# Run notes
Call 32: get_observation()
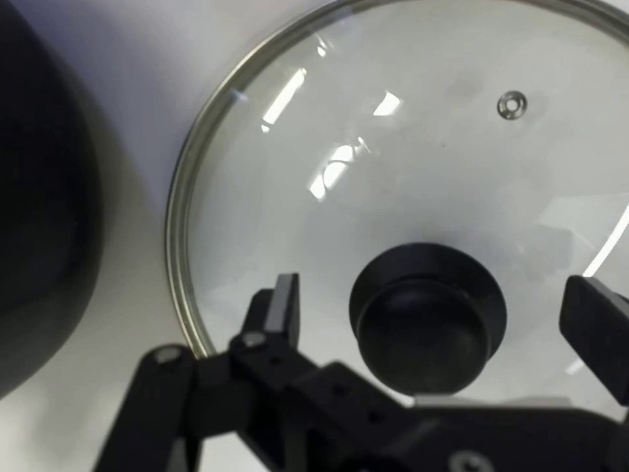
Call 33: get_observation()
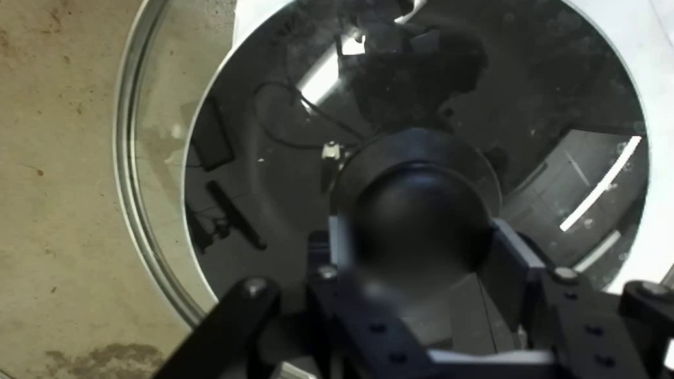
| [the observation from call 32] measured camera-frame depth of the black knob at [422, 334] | 17.3 cm |
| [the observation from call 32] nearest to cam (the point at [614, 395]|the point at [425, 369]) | The point at [614, 395] |
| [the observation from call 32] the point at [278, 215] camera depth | 23.1 cm |
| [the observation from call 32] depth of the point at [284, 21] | 20.1 cm |
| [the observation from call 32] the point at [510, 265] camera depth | 20.9 cm |
